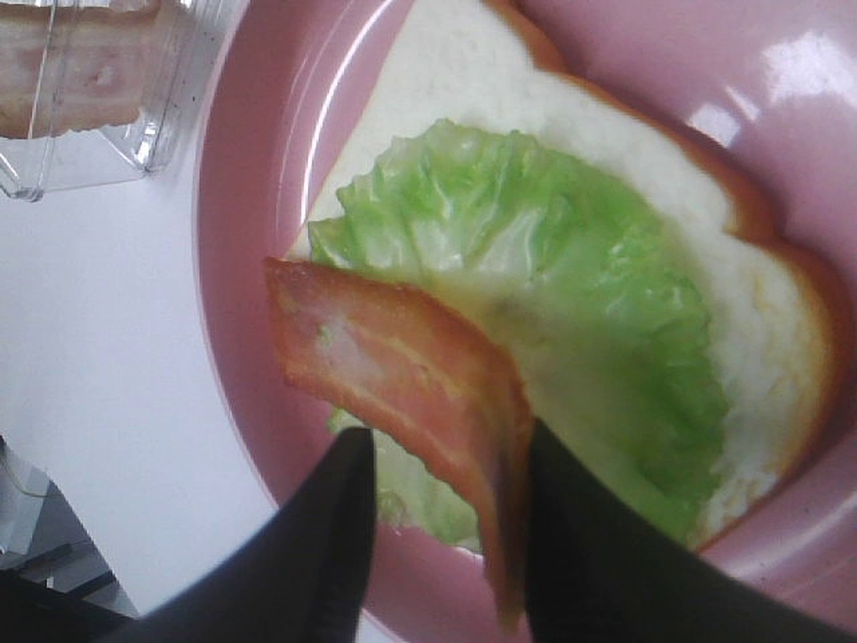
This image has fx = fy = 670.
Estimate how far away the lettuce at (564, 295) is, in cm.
15.1
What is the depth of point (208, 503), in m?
0.285
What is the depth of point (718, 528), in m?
0.138
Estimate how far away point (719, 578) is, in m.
0.072
